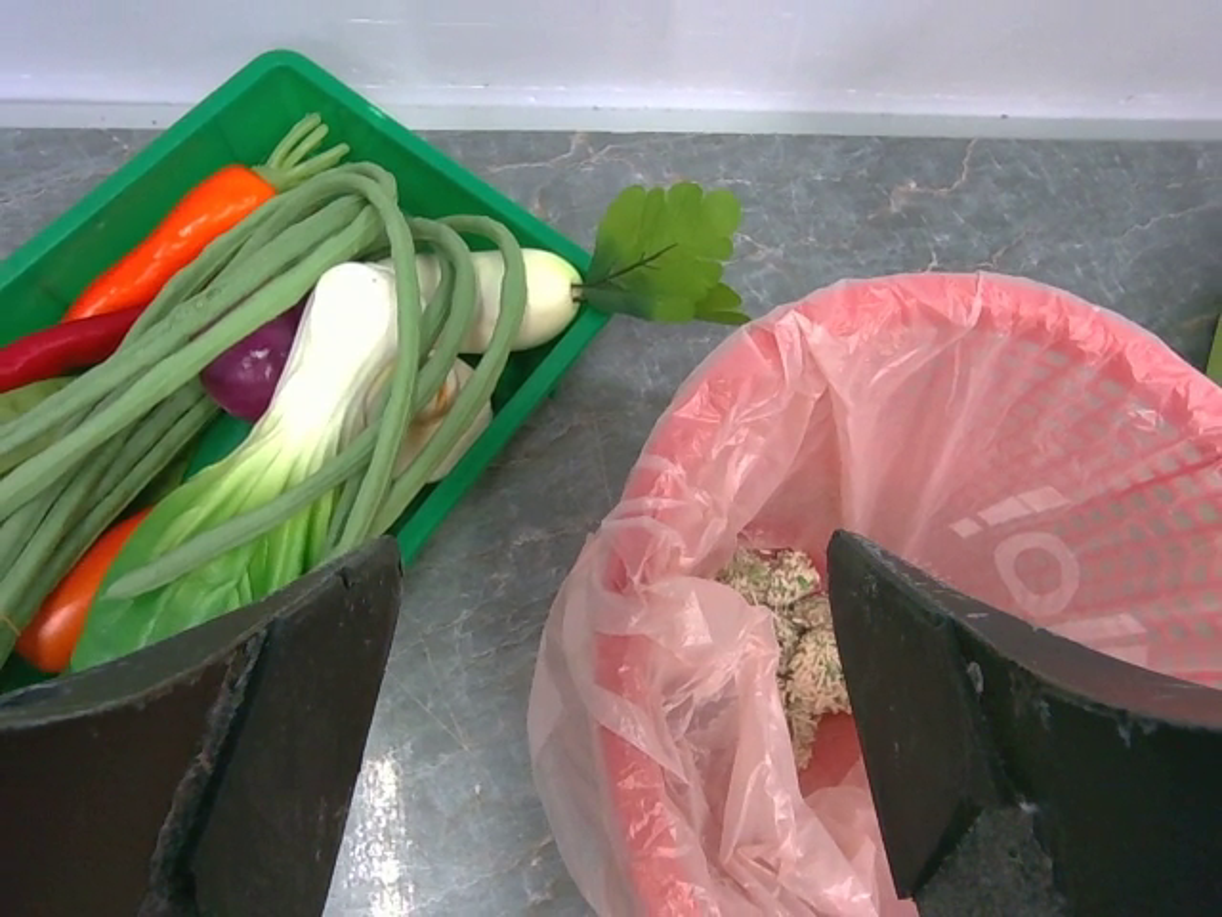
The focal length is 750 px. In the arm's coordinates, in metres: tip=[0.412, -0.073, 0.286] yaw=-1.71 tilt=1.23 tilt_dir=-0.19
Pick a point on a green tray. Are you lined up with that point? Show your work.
Green tray: at (249, 117)
Spot straight below the gripper: (585, 603)
Error right in the image ≈ -0.178 m
Error up in the image ≈ 0.293 m
Image right, in the arm's axes = (cos(yaw), sin(yaw)) = (cos(-1.71), sin(-1.71)) = (-0.139, -0.990)
Image up, in the arm's axes = (-sin(yaw), cos(yaw)) = (0.990, -0.139)
Move = error right × image right + error up × image up = -0.178 × (-0.139, -0.990) + 0.293 × (0.990, -0.139) = (0.315, 0.135) m
Target = tip + move = (0.412, -0.073) + (0.315, 0.135) = (0.727, 0.062) m
Length of the move = √(0.315² + 0.135²) = 0.343 m
Lined up (within 0.02 m)? 0.343 ≥ 0.02, so no
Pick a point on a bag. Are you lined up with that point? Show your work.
Bag: at (898, 430)
Spot straight below the gripper: (585, 603)
Error right in the image ≈ 0.126 m
Error up in the image ≈ 0.077 m
Image right, in the arm's axes = (cos(yaw), sin(yaw)) = (cos(-1.71), sin(-1.71)) = (-0.139, -0.990)
Image up, in the arm's axes = (-sin(yaw), cos(yaw)) = (0.990, -0.139)
Move = error right × image right + error up × image up = 0.126 × (-0.139, -0.990) + 0.077 × (0.990, -0.139) = (0.059, -0.135) m
Target = tip + move = (0.412, -0.073) + (0.059, -0.135) = (0.471, -0.208) m
Length of the move = √(0.059² + (-0.135)²) = 0.147 m
Lined up (within 0.02 m)? 0.147 ≥ 0.02, so no
